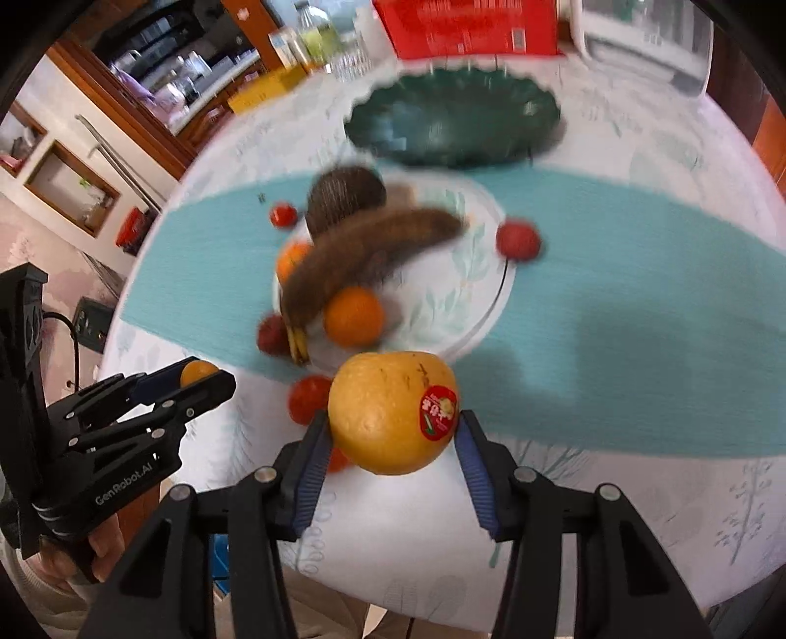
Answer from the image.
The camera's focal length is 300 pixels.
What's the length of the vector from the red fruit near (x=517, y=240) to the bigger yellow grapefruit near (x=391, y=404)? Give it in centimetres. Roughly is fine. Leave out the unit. 14
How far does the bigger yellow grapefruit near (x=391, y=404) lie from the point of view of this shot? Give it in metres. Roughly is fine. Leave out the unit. 0.10
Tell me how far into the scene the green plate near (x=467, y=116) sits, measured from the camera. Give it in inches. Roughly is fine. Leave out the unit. 10
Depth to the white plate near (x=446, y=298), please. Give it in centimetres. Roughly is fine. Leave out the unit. 20
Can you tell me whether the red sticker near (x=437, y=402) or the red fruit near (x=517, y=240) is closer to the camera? red sticker
